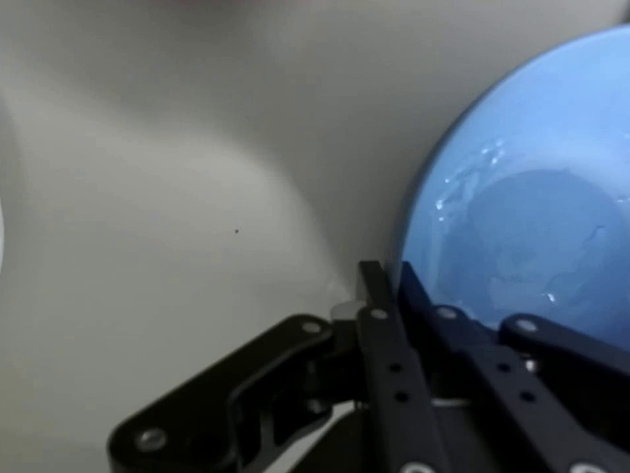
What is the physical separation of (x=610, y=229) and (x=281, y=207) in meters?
0.131

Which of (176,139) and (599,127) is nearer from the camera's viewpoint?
(599,127)

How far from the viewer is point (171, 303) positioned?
0.719 feet

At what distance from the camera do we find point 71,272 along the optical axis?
212 mm

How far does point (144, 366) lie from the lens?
22.4 cm

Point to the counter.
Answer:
[170,276]

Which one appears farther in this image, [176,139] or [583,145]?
[176,139]

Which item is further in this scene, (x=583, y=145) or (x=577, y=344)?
(x=583, y=145)

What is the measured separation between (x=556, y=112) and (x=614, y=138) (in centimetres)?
2.6

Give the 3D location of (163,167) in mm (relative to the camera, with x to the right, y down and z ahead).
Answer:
(-65, -30, 206)

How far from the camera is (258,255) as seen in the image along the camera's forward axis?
0.218m

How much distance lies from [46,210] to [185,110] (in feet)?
0.245

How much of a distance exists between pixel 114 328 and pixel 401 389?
0.168 metres

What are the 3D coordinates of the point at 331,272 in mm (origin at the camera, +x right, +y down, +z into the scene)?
(8, 17, 223)

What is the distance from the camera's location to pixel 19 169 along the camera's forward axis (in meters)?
0.201

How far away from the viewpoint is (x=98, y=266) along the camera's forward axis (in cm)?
21.3

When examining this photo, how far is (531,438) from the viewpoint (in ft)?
0.253

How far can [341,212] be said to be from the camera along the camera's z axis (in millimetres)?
217
